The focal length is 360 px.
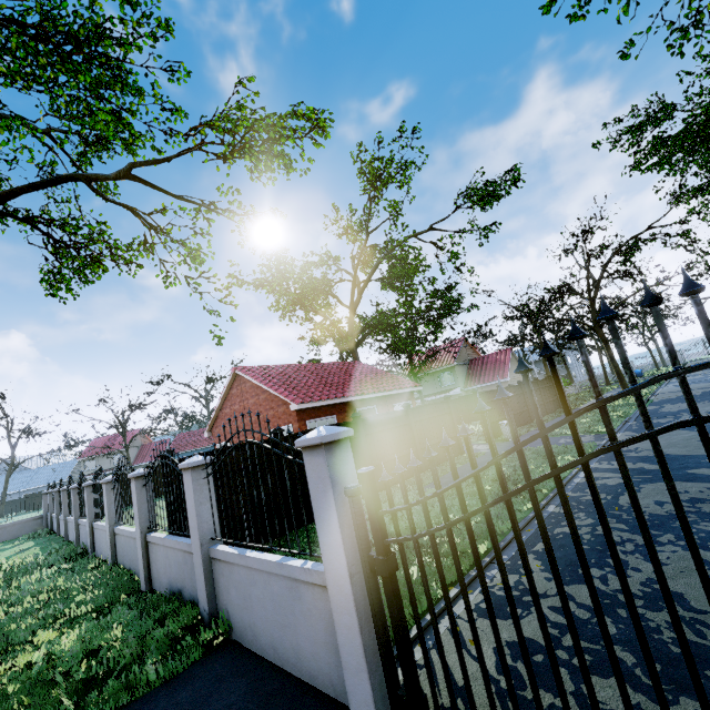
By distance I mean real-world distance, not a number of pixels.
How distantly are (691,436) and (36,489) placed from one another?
279 feet

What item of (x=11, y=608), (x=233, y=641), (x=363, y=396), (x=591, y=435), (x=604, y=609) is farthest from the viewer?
(x=363, y=396)

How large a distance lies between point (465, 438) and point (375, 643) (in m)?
2.16

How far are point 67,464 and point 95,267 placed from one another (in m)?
60.2

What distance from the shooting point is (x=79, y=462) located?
214 ft

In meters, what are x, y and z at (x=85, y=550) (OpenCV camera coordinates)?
(-9.10, 6.62, 12.01)

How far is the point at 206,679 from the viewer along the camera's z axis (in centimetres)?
423

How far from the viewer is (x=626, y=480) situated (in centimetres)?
184

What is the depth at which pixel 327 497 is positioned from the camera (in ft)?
10.9

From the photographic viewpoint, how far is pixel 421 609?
473 centimetres

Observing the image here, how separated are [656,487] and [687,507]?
4.24 ft

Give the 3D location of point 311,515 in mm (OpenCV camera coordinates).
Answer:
(-1163, 4255, 9422)

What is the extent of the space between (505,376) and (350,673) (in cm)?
3813

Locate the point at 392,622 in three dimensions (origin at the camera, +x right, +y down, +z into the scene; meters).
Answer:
(0.30, 2.19, 2.90)

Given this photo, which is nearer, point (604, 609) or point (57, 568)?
point (604, 609)

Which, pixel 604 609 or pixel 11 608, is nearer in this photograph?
pixel 604 609

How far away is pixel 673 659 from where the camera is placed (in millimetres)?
3025

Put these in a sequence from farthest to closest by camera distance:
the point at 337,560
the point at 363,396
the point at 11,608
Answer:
1. the point at 363,396
2. the point at 11,608
3. the point at 337,560

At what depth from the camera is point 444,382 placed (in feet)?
138

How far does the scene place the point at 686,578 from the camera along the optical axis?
13.3 ft

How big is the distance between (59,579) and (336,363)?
19271mm

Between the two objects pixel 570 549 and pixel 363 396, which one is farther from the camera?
pixel 363 396

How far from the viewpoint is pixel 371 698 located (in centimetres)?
298
